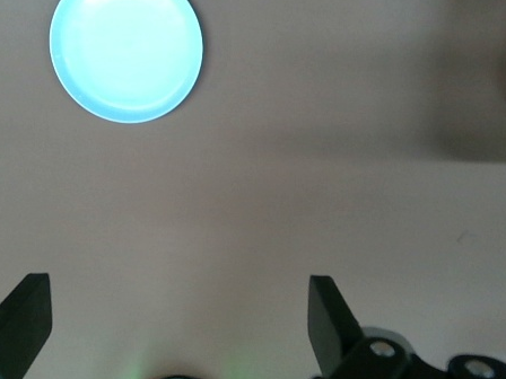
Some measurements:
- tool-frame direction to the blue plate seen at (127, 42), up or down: up
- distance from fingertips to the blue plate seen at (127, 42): 41.5 cm
